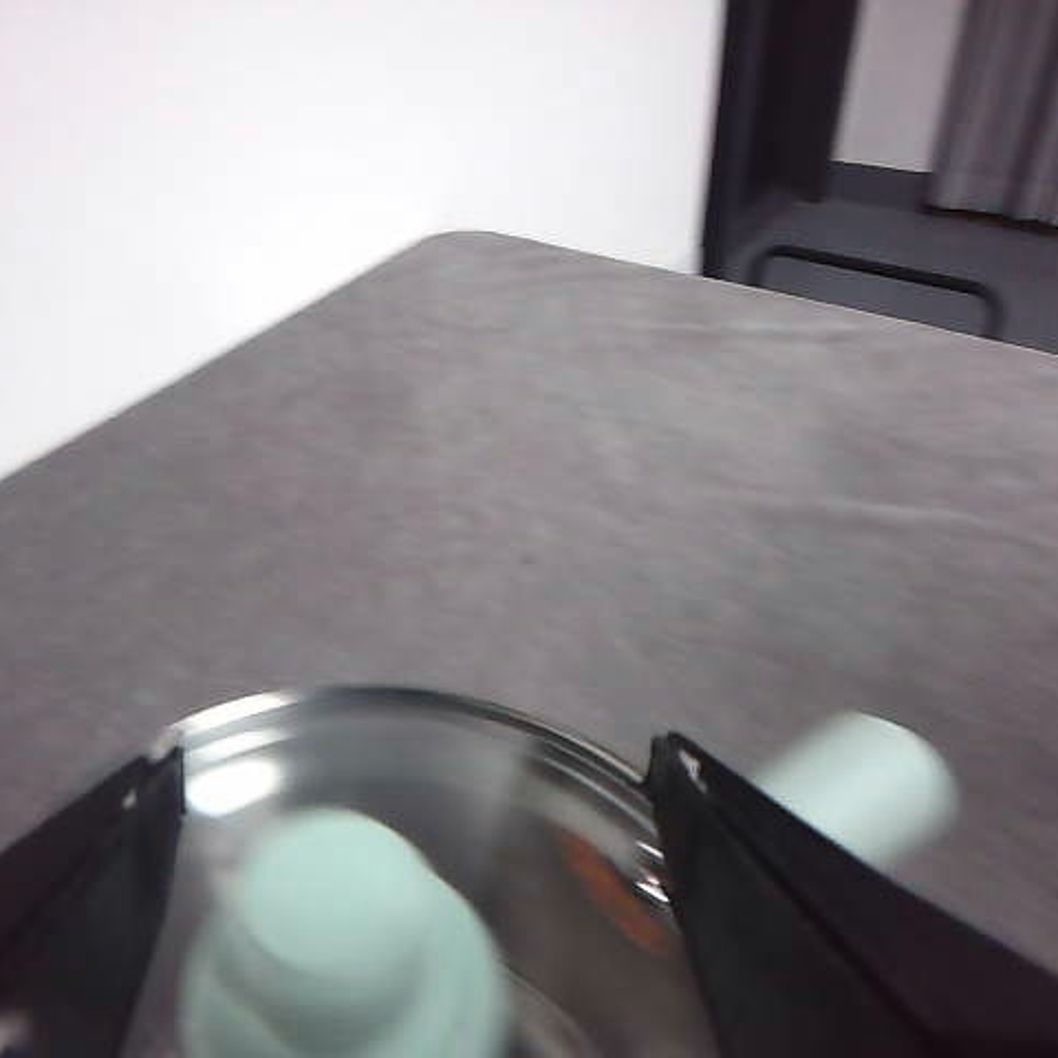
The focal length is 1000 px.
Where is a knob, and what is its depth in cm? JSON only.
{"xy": [338, 940], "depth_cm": 14.4}
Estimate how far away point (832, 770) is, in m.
0.247
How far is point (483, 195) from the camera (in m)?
0.887
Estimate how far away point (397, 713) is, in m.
0.267
